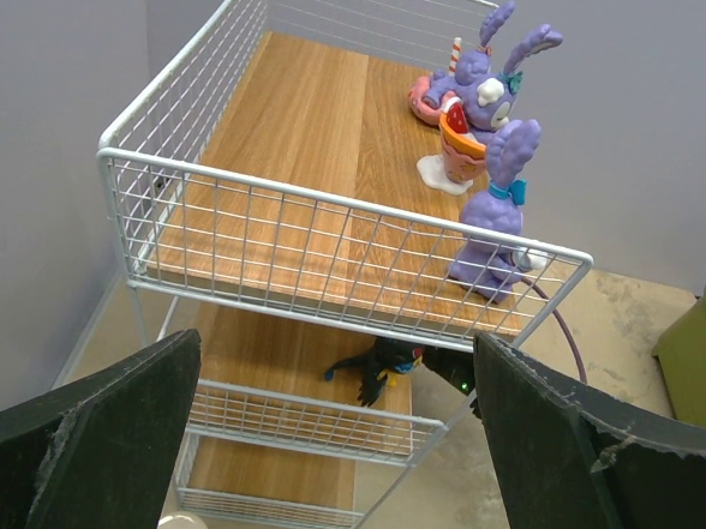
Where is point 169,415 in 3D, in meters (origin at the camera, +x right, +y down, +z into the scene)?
(-0.049, 0.040, 0.125)

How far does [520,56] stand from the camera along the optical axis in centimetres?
24.8

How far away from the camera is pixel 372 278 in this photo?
0.804ft

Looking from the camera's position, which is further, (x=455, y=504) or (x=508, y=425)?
(x=455, y=504)

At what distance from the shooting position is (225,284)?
22.3 centimetres

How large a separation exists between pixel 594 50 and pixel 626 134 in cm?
16.3

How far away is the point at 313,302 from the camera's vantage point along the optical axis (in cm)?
23.1

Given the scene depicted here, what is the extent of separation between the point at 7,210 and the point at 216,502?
1.223 ft

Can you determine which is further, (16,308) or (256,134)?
(16,308)

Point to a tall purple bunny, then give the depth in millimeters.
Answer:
(495, 208), 223 millimeters

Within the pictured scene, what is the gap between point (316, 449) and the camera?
14.07 inches

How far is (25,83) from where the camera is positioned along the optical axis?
436mm

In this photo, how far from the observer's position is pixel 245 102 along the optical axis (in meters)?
0.330

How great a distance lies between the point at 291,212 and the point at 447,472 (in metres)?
0.491

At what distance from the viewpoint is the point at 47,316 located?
1.806 ft

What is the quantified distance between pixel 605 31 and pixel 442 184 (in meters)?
0.506

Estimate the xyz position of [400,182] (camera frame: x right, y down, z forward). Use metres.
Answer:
(0.031, -0.054, 0.307)

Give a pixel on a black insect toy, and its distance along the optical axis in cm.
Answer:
(375, 367), 36.9 cm

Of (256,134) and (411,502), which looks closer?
(256,134)
